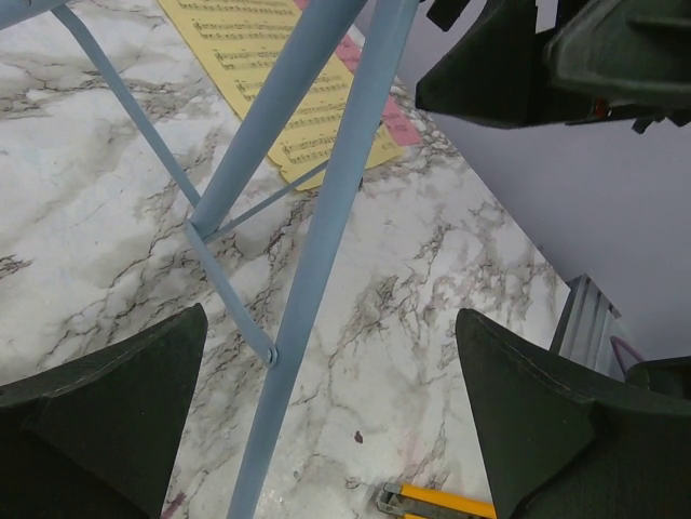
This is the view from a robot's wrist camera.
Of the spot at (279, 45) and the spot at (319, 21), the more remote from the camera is the spot at (279, 45).
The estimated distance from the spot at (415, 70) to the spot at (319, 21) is 55.0 centimeters.
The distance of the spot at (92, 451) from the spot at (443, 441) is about 34.4 centimeters.
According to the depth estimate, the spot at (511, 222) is 64.0 centimeters from the camera.
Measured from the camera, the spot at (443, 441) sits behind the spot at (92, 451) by 29.3 centimeters.
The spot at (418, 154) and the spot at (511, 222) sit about 18.5 centimeters from each other.
